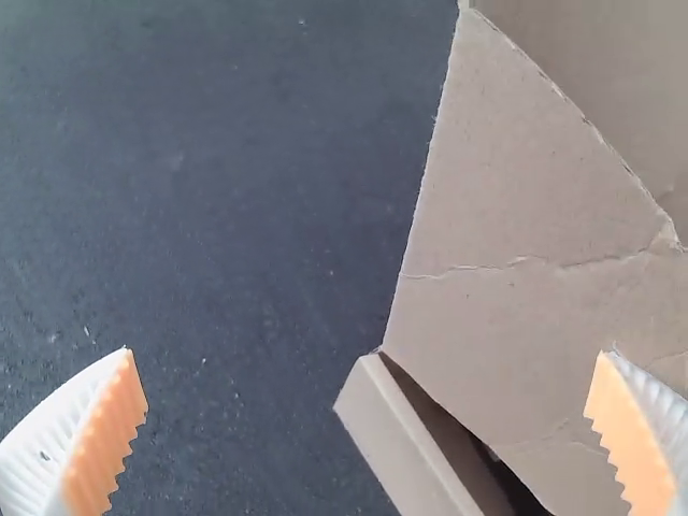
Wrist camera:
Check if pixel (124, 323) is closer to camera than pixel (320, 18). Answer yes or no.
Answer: yes
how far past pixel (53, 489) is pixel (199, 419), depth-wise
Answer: 17.0 cm
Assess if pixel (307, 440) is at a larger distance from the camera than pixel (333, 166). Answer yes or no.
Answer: no
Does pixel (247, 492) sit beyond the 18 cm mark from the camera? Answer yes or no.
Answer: yes
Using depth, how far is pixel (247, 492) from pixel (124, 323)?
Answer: 9.9 cm
